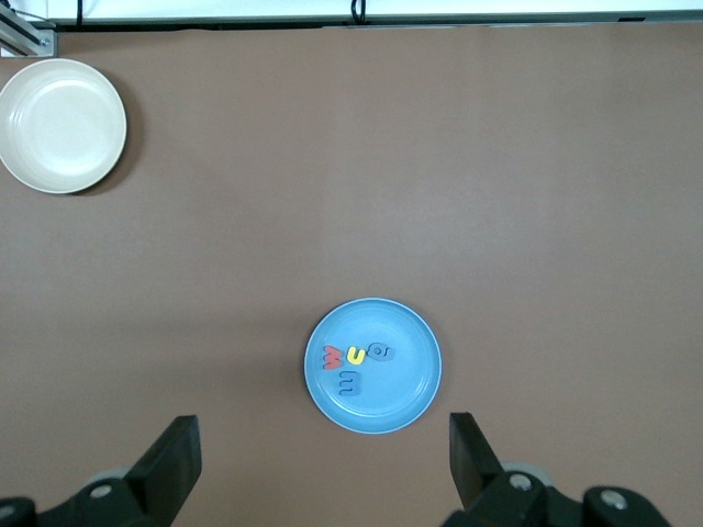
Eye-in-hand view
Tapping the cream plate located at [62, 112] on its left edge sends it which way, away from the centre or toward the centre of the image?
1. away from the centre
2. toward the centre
2
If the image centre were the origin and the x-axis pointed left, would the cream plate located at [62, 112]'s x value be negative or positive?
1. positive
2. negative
1
